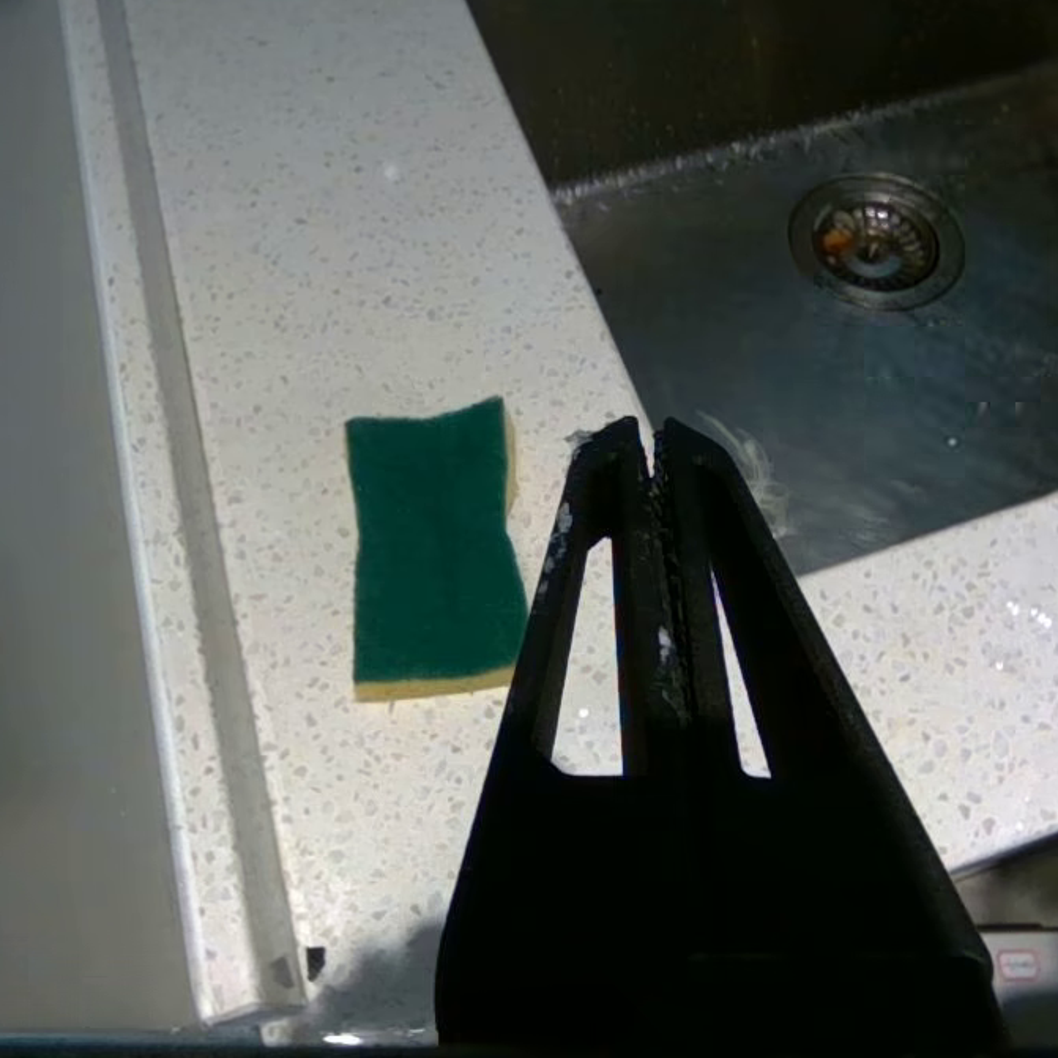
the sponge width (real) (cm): 5.3
